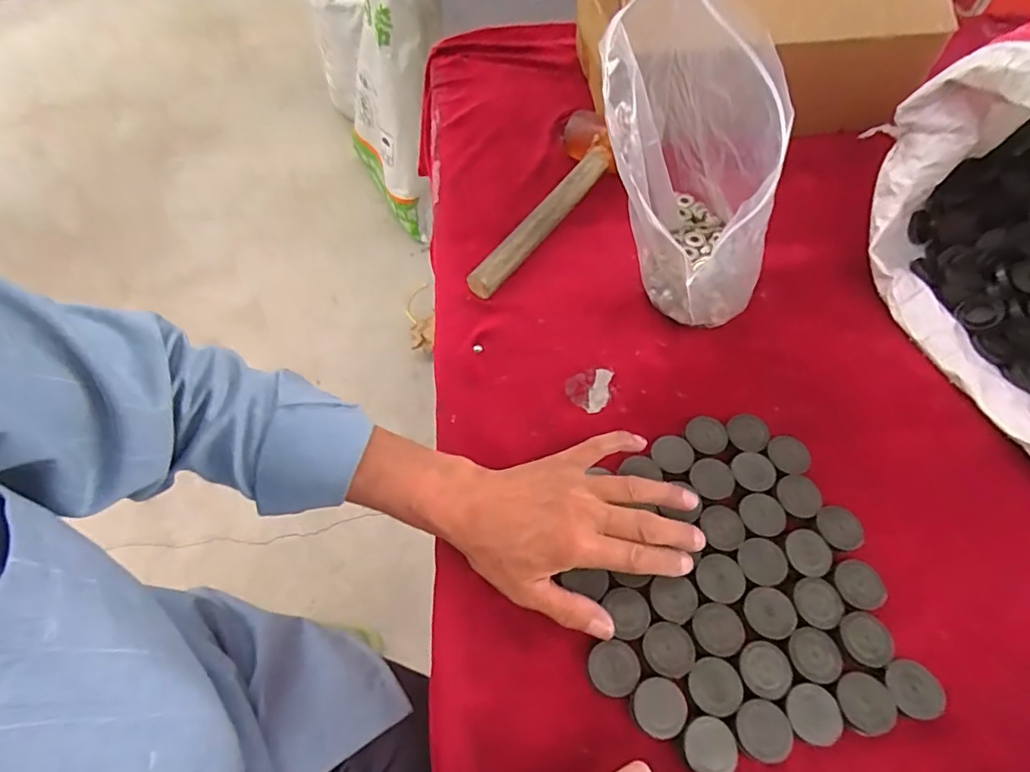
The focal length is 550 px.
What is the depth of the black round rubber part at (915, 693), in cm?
35.0
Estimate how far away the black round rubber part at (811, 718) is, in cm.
34.5
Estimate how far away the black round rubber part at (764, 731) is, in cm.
33.9
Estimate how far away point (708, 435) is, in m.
0.44
